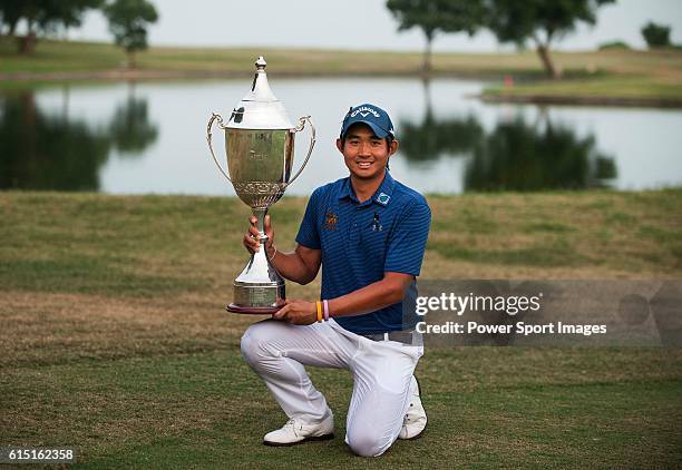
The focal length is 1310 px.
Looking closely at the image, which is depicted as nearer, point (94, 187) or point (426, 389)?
point (426, 389)

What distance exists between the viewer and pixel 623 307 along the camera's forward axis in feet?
35.5

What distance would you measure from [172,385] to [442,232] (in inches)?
280

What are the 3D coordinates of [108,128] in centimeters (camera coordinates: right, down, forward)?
(-631, -289, 3556)

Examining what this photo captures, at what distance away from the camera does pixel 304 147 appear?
28.1m

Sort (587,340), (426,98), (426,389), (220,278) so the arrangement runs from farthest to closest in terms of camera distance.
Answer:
(426,98)
(220,278)
(587,340)
(426,389)

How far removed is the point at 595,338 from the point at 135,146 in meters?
22.3

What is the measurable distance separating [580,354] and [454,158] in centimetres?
2059

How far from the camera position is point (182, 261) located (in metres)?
12.4

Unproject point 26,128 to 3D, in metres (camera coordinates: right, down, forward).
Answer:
(-8.19, -2.77, 34.09)

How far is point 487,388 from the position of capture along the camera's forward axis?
7711 mm

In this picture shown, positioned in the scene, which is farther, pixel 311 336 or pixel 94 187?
pixel 94 187

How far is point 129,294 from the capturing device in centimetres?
1068

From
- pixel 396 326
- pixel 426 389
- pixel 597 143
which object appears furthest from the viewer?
pixel 597 143

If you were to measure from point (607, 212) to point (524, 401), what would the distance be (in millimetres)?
8847

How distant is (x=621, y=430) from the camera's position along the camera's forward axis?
261 inches

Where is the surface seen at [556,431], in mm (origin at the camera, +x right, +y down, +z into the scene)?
(1083, 988, 6578)

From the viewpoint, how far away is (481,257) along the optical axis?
13.1 m

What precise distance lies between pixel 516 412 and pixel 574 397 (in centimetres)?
65

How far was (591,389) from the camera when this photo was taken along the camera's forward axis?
25.6 ft

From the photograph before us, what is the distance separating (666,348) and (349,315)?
13.3 ft

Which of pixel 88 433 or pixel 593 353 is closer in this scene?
pixel 88 433

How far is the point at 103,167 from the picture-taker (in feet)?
81.0
